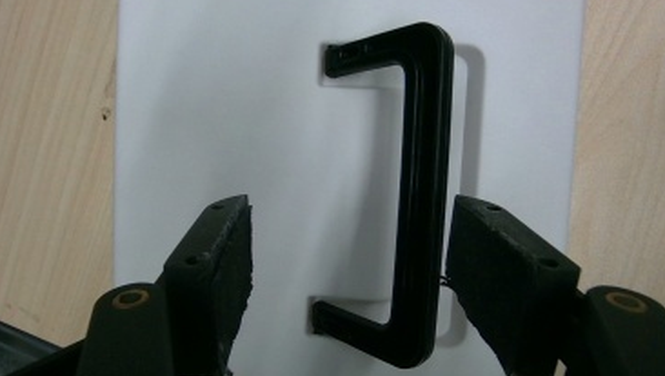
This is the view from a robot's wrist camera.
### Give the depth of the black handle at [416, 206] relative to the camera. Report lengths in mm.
119 mm, roughly.

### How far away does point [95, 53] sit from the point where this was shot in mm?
Somewhere near 183 mm.

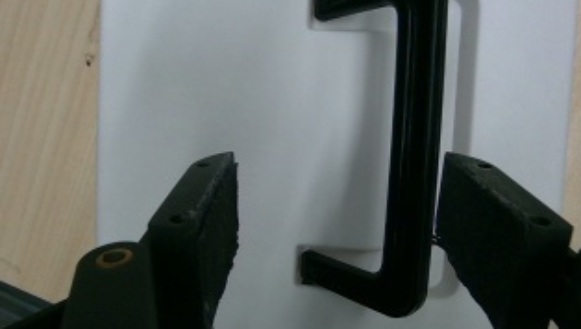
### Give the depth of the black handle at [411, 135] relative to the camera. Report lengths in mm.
116 mm, roughly.

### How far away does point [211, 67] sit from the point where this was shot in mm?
Somewhere near 150 mm.

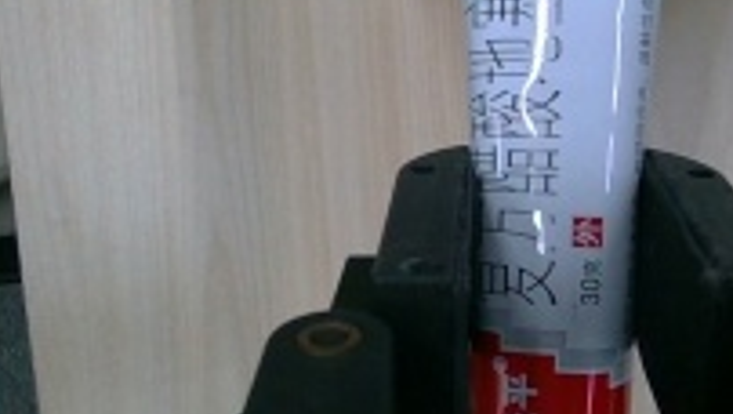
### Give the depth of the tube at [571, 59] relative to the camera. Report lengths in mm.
82 mm, roughly.

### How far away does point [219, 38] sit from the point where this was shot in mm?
Somewhere near 278 mm.

